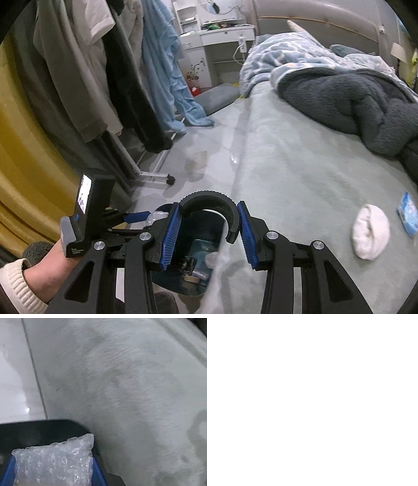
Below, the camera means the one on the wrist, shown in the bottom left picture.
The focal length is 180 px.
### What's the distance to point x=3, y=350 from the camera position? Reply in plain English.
The camera is 24.9 inches from point x=3, y=350.

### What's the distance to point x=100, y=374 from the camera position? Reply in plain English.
The camera is 10.0 inches from point x=100, y=374.

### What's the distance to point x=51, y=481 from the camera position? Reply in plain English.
The camera is 3.7 inches from point x=51, y=481.

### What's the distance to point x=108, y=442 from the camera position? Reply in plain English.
The camera is 9.8 inches from point x=108, y=442.

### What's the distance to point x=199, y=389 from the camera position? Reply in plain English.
The camera is 8.0 inches from point x=199, y=389.

